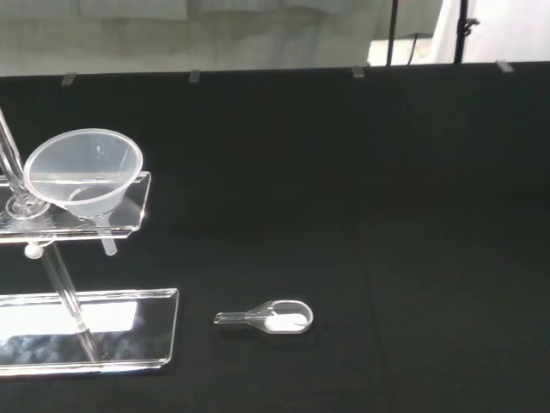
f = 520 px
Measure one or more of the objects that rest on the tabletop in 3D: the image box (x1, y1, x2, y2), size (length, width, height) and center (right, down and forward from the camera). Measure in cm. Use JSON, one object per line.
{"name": "clear plastic scoop", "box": [214, 300, 314, 334], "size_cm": [10.5, 2.9, 1.6], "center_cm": [-1.2, 12.1, 57.0]}

